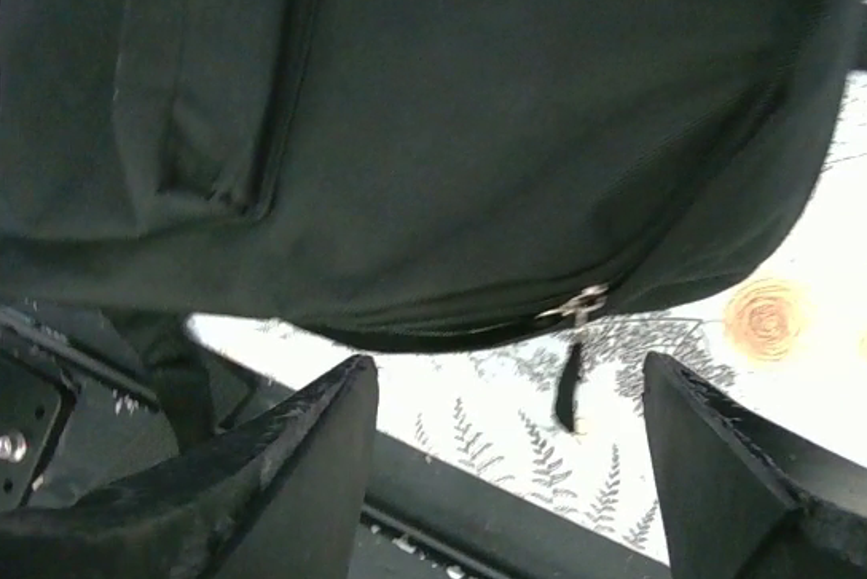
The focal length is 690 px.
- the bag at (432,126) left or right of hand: left
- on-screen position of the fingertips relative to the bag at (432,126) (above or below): below
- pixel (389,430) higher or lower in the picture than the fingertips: lower
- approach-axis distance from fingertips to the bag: 10.4 centimeters
